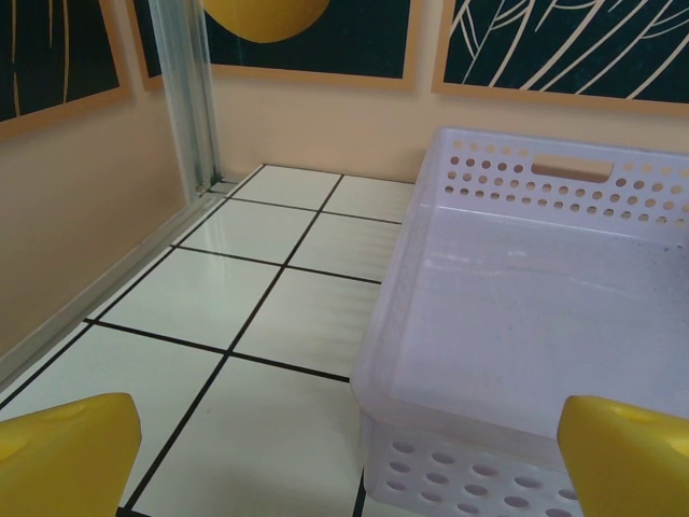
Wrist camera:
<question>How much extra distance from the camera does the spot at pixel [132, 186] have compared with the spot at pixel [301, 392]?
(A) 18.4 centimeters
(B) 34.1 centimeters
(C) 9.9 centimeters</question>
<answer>(A)</answer>
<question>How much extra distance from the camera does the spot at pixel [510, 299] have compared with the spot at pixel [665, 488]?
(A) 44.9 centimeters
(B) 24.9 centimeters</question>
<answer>(B)</answer>
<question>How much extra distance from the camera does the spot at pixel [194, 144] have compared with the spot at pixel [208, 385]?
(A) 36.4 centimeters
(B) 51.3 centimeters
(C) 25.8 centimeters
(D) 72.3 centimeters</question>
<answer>(C)</answer>
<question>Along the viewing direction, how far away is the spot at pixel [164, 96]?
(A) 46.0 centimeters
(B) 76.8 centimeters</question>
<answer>(A)</answer>
